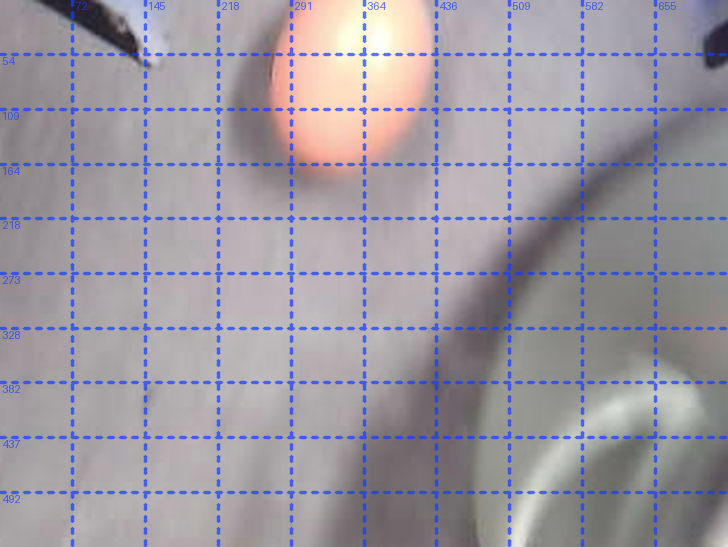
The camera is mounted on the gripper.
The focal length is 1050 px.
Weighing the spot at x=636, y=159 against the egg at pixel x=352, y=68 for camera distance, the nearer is the egg at pixel x=352, y=68.
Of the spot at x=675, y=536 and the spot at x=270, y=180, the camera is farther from the spot at x=270, y=180.
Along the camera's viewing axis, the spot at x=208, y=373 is 33 centimetres out.
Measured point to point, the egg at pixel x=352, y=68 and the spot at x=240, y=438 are 13 centimetres apart.
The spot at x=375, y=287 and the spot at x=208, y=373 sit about 6 centimetres from each other.
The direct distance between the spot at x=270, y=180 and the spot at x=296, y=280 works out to 3 centimetres.
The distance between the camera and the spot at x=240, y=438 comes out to 34 centimetres.
